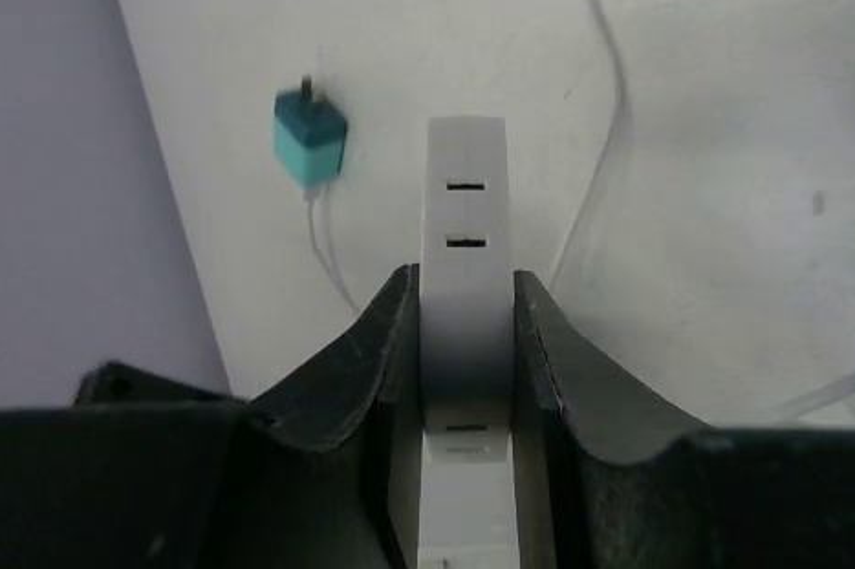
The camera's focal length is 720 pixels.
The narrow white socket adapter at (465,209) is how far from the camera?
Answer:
Approx. 13.2 centimeters.
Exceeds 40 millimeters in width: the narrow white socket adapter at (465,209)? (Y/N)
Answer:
N.
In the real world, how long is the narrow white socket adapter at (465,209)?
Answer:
Approx. 6.5 centimeters.
